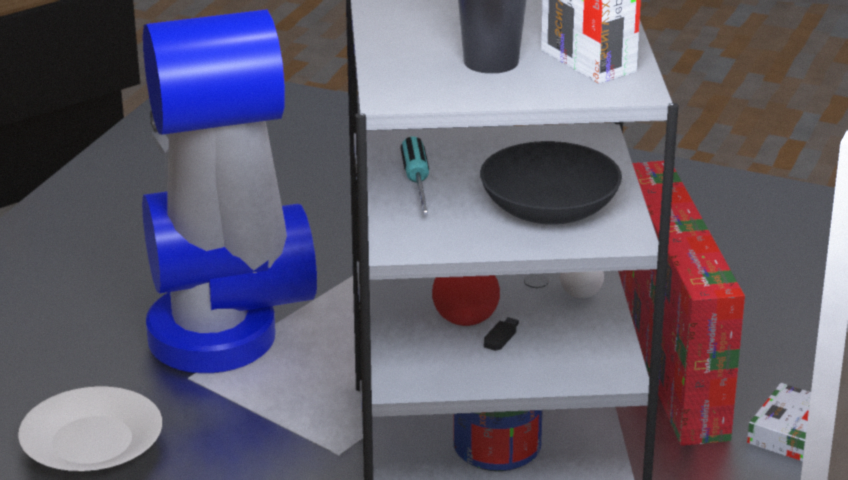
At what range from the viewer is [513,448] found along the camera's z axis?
1.88m

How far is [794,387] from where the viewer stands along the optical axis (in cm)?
200.3

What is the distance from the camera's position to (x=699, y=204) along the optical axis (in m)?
2.38

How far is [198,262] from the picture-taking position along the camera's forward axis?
2.01 meters

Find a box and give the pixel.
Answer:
[782,422]

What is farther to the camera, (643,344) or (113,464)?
(643,344)

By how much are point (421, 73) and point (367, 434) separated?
0.33 m

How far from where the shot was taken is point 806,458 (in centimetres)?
148.6

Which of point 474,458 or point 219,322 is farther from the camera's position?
point 219,322

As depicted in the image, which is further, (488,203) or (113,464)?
(113,464)

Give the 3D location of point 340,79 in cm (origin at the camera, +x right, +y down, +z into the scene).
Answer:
(-18.9, -36.2, 441.2)

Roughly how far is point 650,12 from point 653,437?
10.001 feet

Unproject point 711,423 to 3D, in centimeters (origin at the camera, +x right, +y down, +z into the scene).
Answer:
(28.7, 18.3, 195.2)

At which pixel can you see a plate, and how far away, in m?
(90, 428), 1.983 m

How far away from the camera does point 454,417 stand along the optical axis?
1905 millimetres

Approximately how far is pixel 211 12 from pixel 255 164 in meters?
2.88

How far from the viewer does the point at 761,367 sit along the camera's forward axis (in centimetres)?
208.1

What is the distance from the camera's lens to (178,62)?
1.78m

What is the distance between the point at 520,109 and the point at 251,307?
0.57m
